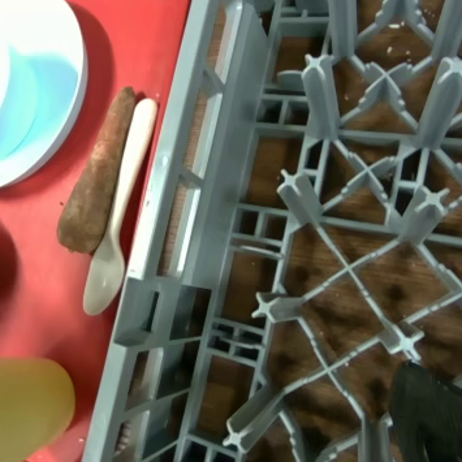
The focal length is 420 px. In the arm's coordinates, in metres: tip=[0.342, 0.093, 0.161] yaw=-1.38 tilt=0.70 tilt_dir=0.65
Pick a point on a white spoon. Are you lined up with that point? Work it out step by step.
White spoon: pixel (107, 268)
Where the gripper would land, going straight down: (289, 336)
Error right in the picture ≈ -0.121 m
Error up in the picture ≈ 0.043 m
Picture right, in the arm's axes = (cos(yaw), sin(yaw)) = (cos(-1.38), sin(-1.38)) = (0.190, -0.982)
Picture up, in the arm's axes = (-sin(yaw), cos(yaw)) = (0.982, 0.190)
Move = error right × picture right + error up × picture up = -0.121 × (0.190, -0.982) + 0.043 × (0.982, 0.190) = (0.019, 0.127) m
Goal = tip + move = (0.342, 0.093) + (0.019, 0.127) = (0.361, 0.220) m
Distance to move = √(0.019² + 0.127²) = 0.128 m
Lined up (within 0.02 m)? 0.128 ≥ 0.02, so no
